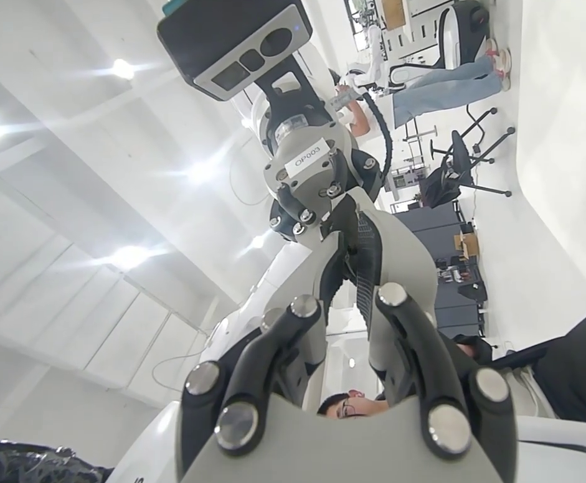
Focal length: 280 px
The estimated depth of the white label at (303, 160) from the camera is 0.2 metres.
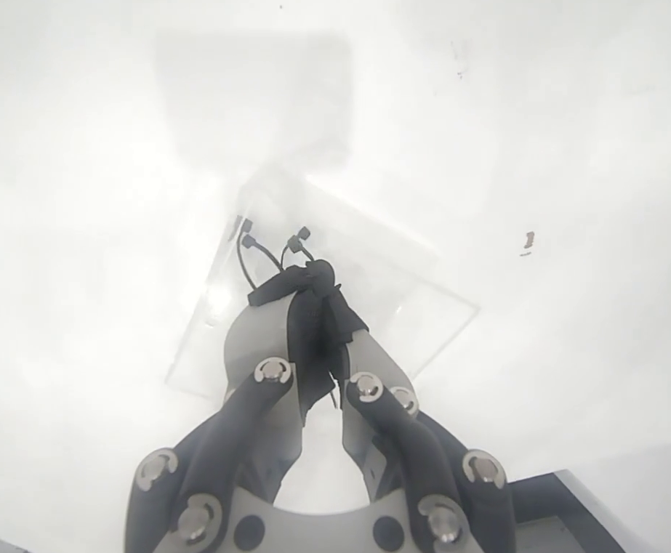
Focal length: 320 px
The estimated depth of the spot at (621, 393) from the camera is 0.2 metres.
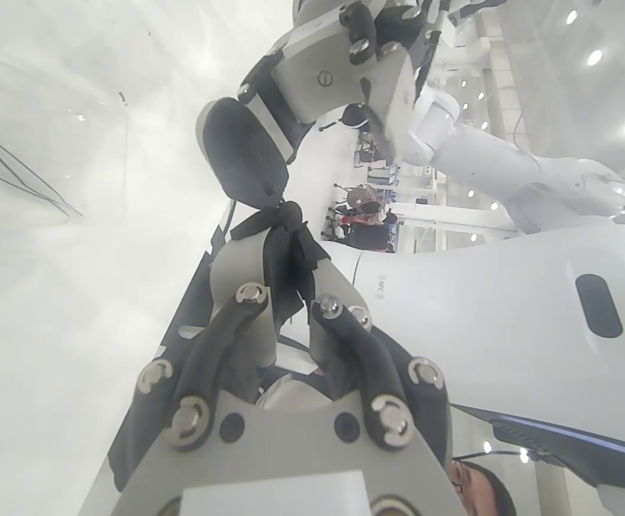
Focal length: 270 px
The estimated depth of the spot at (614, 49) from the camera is 3.5 metres.
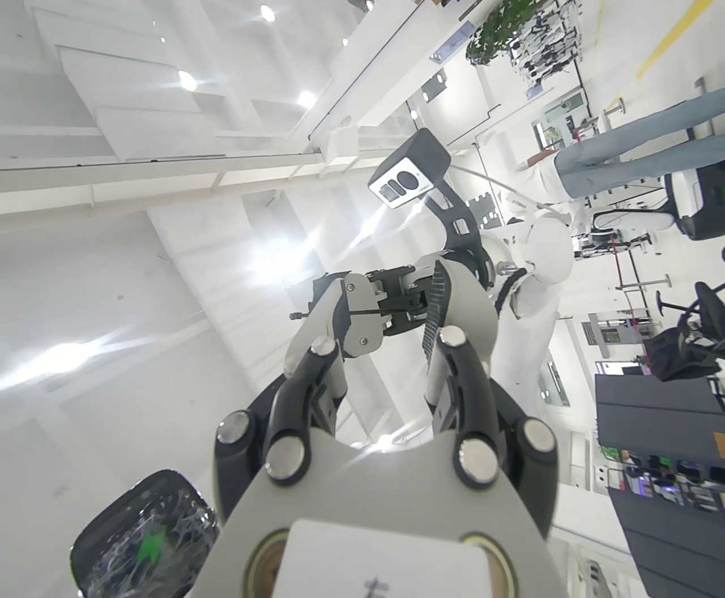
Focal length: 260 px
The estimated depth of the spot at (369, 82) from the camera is 4.9 metres.
